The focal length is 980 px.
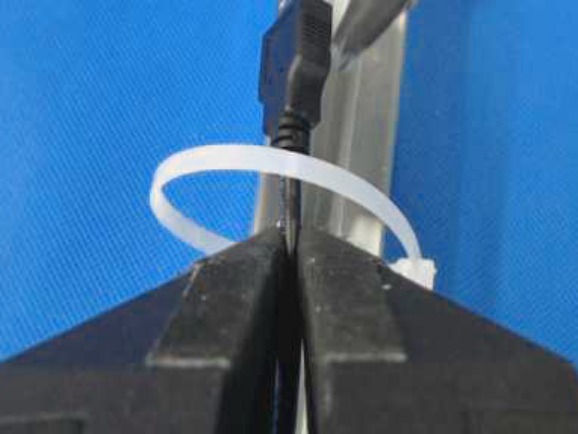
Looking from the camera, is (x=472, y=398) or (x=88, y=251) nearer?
(x=472, y=398)

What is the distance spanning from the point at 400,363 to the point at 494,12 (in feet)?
0.661

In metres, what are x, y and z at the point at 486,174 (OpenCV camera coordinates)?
(0.051, -0.011, 0.253)

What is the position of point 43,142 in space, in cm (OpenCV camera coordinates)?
(-6.1, -1.9, 24.6)

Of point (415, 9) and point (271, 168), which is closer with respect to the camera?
point (271, 168)

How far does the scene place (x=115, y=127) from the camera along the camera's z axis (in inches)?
9.83

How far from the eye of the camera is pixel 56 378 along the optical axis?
0.090 meters

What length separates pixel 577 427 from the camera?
8.1 centimetres

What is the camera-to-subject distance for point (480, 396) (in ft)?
0.281

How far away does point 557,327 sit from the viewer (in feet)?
0.777

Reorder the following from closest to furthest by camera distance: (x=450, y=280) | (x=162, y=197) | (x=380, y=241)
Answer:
1. (x=162, y=197)
2. (x=380, y=241)
3. (x=450, y=280)

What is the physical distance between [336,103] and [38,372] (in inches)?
6.10

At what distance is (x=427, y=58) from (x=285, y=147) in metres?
0.120

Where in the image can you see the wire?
(292, 126)

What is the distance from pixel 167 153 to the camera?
24.8 cm

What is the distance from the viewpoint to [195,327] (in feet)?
0.343

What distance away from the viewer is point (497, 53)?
0.270 m

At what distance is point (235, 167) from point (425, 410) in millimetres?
80
